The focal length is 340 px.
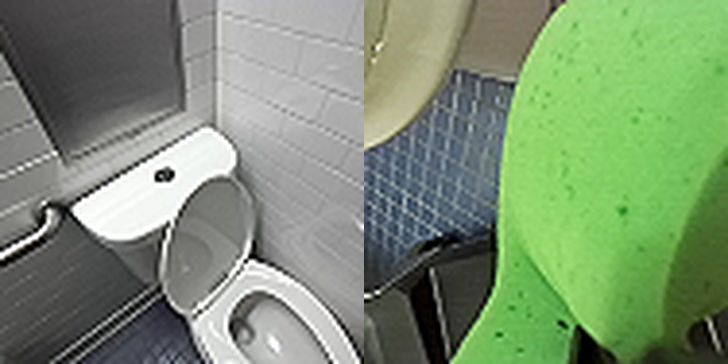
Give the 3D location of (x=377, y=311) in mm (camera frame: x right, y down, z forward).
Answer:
(-281, 217, 566)

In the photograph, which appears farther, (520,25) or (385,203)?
(385,203)

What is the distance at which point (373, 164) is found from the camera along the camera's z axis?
2.999 ft

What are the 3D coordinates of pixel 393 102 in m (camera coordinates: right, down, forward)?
(-0.104, -0.054, 0.231)

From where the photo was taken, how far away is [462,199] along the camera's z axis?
786 millimetres

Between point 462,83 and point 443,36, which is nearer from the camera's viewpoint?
point 443,36

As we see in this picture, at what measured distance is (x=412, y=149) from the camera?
82.2 cm

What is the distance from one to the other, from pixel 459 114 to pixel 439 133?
7.9 centimetres

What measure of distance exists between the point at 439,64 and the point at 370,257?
39.55 inches

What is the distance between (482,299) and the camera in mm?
490

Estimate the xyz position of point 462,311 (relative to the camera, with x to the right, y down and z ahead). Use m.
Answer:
(-0.126, 0.197, 0.514)

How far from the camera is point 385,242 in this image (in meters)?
0.986

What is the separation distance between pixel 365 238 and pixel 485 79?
0.673 m

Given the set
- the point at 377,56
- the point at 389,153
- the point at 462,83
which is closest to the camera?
the point at 377,56

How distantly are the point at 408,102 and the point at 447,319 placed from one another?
1.343ft

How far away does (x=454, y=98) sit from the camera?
0.715 m

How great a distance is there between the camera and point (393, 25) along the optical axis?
0.615 ft

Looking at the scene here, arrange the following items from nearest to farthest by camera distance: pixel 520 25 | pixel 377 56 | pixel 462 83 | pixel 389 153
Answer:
pixel 377 56
pixel 520 25
pixel 462 83
pixel 389 153

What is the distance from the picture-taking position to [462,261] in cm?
50.8

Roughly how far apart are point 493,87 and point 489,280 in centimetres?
37.1

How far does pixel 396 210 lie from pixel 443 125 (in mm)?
316

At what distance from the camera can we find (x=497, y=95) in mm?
660

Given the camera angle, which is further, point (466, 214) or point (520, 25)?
point (466, 214)
